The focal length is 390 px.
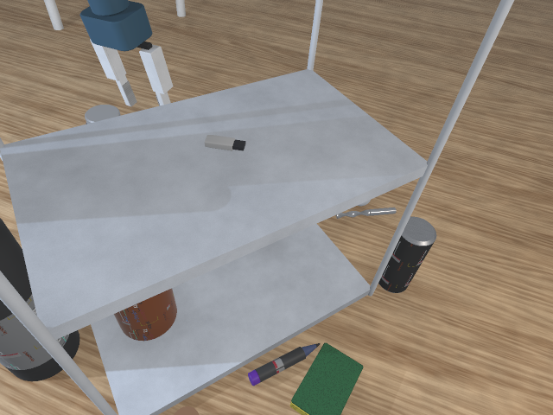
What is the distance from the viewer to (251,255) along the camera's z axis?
0.641 metres

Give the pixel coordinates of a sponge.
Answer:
[327, 383]

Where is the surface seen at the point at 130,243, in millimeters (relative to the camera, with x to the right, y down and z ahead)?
(-122, 30, 326)

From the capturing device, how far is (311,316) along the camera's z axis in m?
0.573

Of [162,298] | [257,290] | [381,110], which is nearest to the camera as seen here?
[162,298]

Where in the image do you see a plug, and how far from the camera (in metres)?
(224,143), 0.413 metres

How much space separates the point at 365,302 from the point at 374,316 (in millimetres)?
27

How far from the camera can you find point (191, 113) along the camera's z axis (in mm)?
459

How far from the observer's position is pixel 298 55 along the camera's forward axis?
3.830ft

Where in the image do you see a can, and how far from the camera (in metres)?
(408,255), 0.552 metres

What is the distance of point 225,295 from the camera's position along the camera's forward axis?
1.929 ft

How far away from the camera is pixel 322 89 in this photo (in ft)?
1.692

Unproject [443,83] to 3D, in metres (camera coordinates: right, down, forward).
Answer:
(0.478, -0.354, 1.111)

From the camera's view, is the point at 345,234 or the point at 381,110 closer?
the point at 345,234

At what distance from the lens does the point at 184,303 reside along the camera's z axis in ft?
1.885

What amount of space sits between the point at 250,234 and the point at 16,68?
39.95 inches

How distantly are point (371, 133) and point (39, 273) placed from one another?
36.0cm

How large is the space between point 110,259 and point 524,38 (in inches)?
62.66

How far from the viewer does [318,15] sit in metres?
0.495
